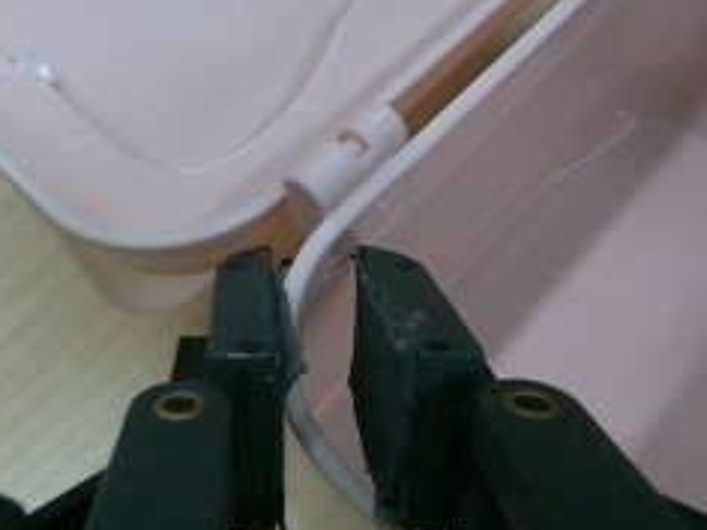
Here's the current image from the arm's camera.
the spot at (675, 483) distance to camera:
0.214 m
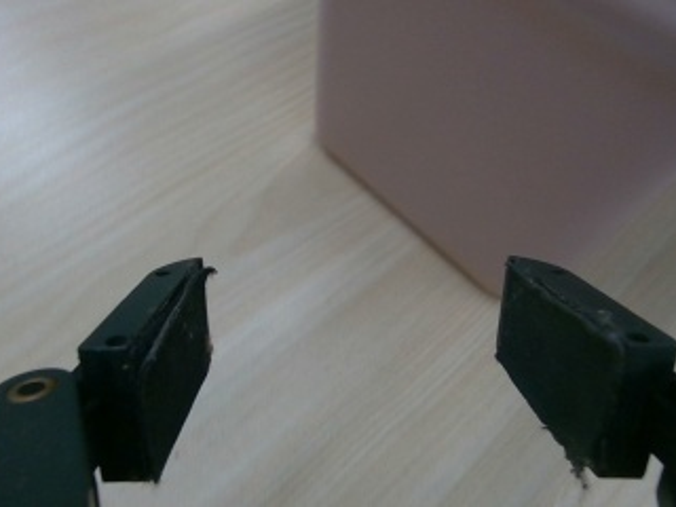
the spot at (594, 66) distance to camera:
0.132 m
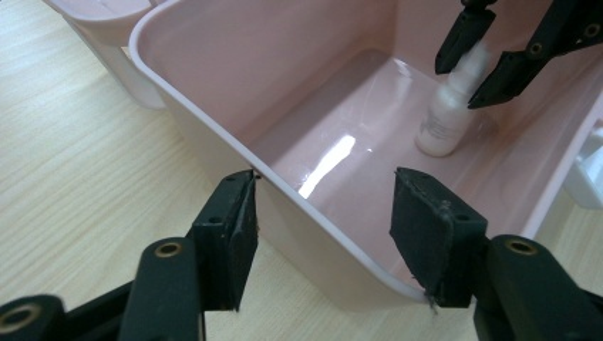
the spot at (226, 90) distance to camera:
0.192 m
